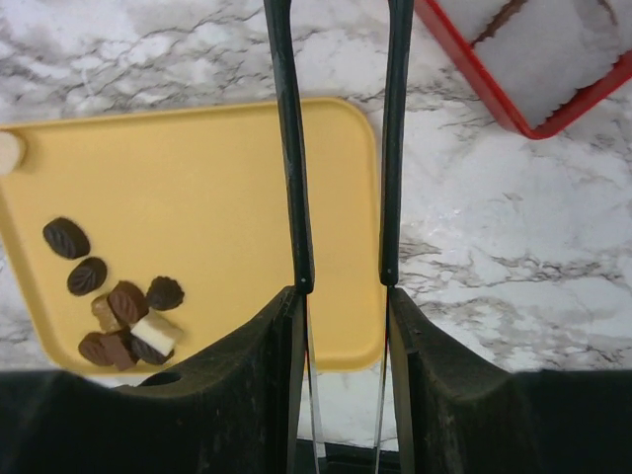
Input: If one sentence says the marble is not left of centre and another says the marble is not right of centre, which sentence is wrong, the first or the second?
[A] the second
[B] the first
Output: [A] the second
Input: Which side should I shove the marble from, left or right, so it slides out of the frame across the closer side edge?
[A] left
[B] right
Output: [A] left
